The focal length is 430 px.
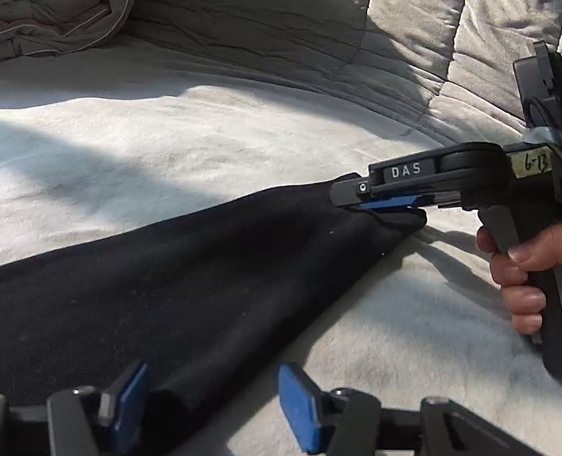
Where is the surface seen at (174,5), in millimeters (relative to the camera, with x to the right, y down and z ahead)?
(-196, -457, 766)

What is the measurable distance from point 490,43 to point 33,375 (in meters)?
0.585

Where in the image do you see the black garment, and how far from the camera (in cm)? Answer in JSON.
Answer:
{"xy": [114, 291], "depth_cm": 19.6}

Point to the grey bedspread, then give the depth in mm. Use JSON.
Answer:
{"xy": [35, 165], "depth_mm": 287}

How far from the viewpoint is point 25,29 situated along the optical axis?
24.05 inches

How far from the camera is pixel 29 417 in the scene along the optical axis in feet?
0.254

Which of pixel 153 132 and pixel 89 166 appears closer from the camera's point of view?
pixel 89 166

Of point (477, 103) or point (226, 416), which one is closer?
point (226, 416)

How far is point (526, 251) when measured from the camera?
0.211 meters

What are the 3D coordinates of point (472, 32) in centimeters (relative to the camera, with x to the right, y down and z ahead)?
(26.2, -26.0, 48.4)

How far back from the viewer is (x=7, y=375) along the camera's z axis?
135 mm

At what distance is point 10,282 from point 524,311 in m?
0.281

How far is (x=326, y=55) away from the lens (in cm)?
59.9

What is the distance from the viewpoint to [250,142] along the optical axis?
1.290 ft

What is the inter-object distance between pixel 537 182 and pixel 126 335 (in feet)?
0.728

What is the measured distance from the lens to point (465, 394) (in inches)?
7.49

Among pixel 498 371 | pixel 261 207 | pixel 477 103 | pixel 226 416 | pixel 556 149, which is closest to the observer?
pixel 226 416

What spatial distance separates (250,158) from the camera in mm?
366

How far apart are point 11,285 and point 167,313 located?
0.081 m
